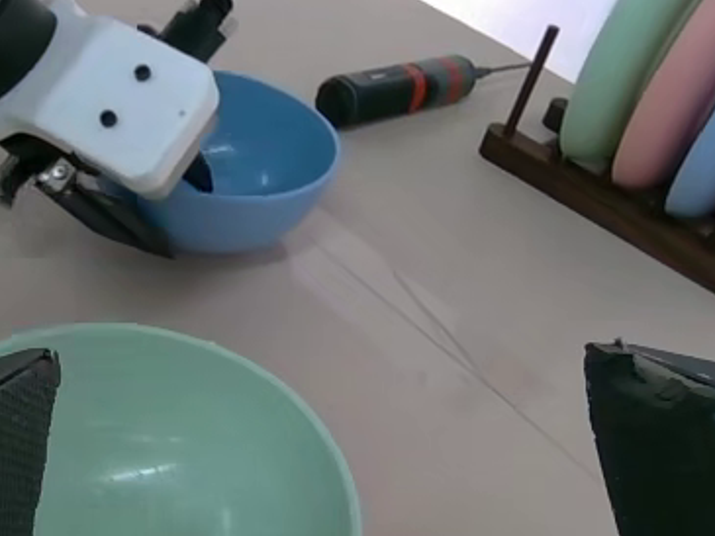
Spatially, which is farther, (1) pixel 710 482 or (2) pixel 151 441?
(2) pixel 151 441

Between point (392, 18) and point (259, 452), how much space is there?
0.58 m

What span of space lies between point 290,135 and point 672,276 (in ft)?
0.84

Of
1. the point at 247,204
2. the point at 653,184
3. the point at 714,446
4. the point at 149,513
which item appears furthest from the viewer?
the point at 653,184

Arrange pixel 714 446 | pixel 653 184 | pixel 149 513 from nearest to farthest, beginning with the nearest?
pixel 714 446 → pixel 149 513 → pixel 653 184

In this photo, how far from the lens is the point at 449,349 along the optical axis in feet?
1.26

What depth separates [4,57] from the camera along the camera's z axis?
260 millimetres

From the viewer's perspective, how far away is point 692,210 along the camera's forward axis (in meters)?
0.50

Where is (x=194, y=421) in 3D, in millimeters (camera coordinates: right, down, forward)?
(-57, 54, 264)

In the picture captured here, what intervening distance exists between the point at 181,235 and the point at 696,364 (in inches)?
11.63

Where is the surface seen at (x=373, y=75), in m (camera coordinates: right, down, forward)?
(0.009, -0.132, 0.538)

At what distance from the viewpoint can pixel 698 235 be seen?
1.682 ft

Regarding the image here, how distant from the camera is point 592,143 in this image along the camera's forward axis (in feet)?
1.69

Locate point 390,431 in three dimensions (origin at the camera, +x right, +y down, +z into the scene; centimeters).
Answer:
(1.3, 6.9, 33.0)

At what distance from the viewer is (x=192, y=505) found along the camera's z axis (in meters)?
0.27

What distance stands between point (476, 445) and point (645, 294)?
0.635 ft

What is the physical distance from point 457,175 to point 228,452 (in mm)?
316

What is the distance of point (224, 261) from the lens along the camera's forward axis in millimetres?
384

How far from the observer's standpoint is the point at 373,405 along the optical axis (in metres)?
0.34

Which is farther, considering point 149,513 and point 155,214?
point 155,214

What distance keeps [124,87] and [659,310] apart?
0.34 m

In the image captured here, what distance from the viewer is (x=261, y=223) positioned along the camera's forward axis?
0.36 metres

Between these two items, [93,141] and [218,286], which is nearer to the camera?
[93,141]
